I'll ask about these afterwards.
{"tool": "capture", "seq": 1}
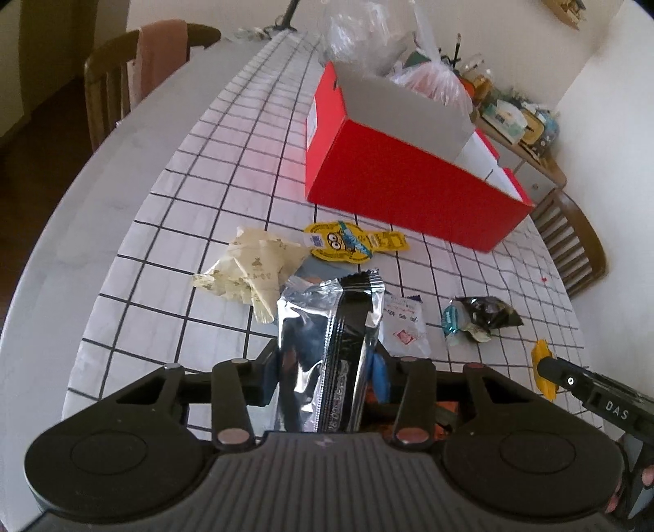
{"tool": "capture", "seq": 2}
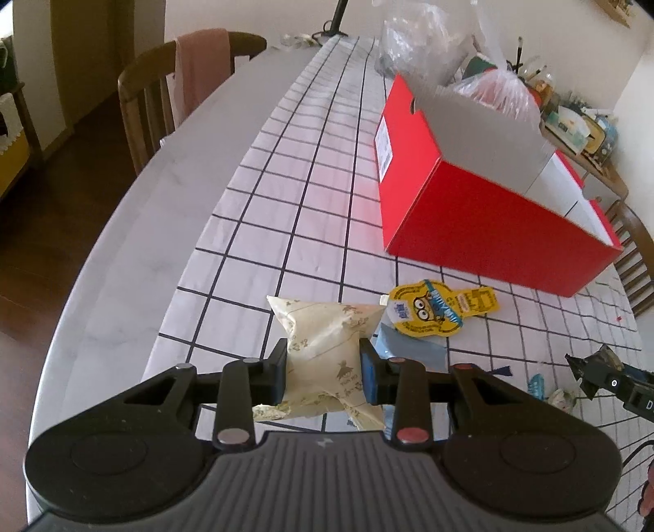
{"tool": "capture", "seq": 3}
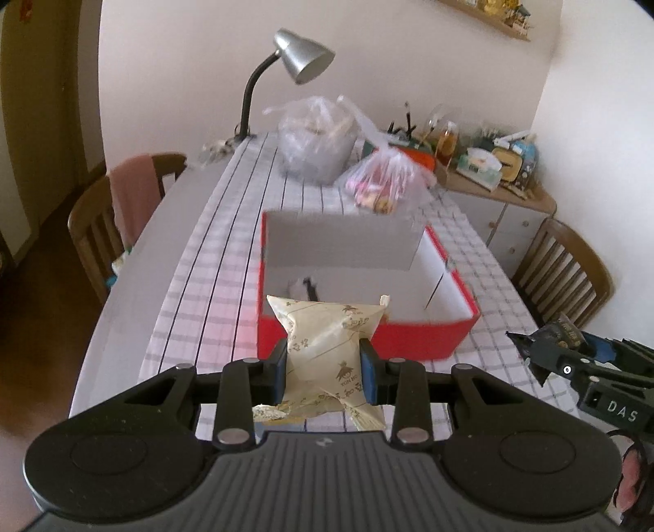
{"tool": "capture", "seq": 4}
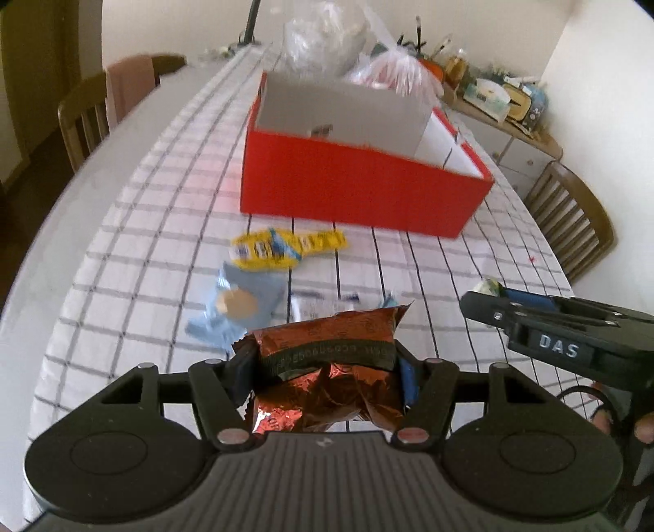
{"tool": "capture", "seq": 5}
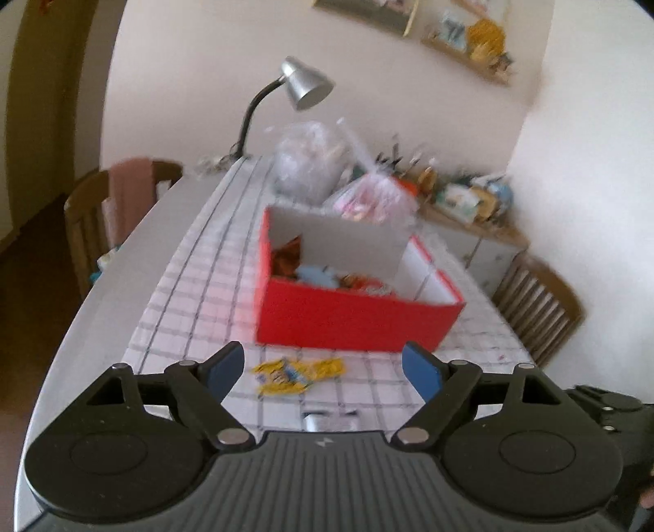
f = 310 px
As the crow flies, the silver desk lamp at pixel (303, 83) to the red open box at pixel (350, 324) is 27.7 inches.
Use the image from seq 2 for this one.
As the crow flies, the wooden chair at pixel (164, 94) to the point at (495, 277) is 29.2 inches.
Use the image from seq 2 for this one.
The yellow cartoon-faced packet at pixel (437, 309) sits 9.2 inches from the camera.
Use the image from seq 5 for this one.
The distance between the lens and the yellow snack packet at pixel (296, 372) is 13.5 inches.
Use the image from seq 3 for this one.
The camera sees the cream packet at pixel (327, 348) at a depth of 5.0 inches.
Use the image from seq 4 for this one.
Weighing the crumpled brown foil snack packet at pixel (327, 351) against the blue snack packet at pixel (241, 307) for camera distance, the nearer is the crumpled brown foil snack packet.
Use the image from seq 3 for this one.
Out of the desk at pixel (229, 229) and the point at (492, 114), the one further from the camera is the point at (492, 114).
